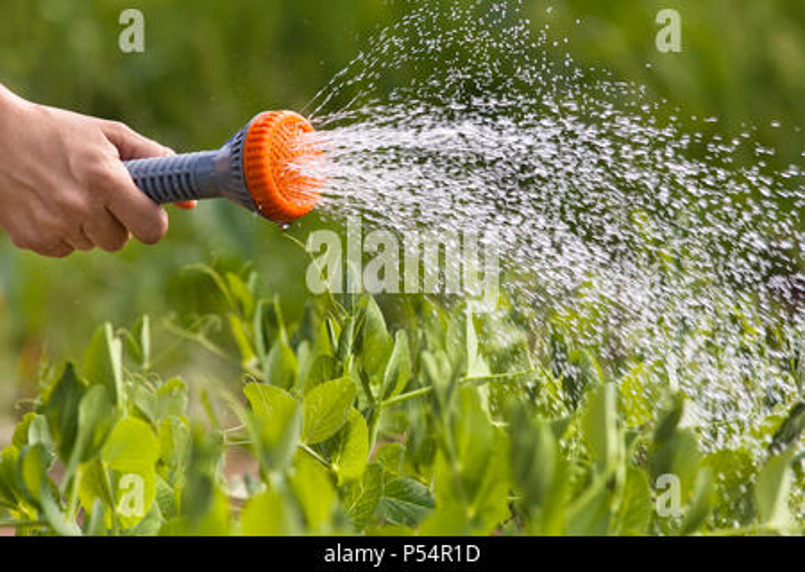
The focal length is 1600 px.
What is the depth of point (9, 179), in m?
1.296
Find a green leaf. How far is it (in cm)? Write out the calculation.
Position in the image: (65, 410)
Endpoints: (63, 460), (67, 365)
Apparent size = √((67 - 63)² + (460 - 365)²) = 95 px
Actual size ≈ 4.9 cm
Distance from the camera = focal length × actual size / apparent size = 1600 × 4.9 / 95 = 82.5 cm
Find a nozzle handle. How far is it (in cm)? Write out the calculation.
Position in the image: (176, 177)
Endpoints: (131, 176), (213, 177)
Apparent size = √((213 - 131)² + (177 - 176)²) = 82 px
Actual size ≈ 6.3 cm
Distance from the camera = focal length × actual size / apparent size = 1600 × 6.3 / 82 = 122.9 cm
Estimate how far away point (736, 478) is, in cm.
89.4
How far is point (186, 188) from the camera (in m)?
1.223
